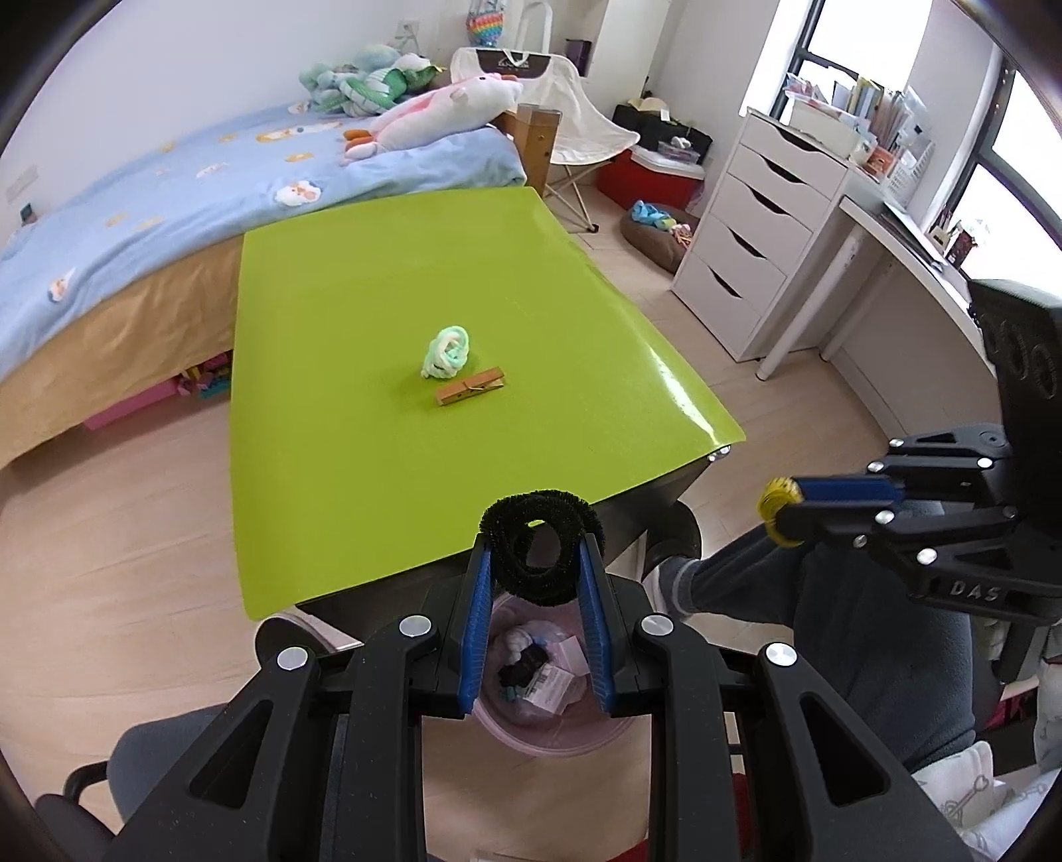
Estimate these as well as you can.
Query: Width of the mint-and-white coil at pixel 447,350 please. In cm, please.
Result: 3.5 centimetres
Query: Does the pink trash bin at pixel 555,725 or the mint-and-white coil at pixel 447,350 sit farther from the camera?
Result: the pink trash bin
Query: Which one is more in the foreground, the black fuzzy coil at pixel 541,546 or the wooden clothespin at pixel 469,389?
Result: the black fuzzy coil
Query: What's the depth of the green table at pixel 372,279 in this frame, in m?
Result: 0.420 metres
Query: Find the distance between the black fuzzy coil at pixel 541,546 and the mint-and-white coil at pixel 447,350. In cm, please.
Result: 25.1 centimetres
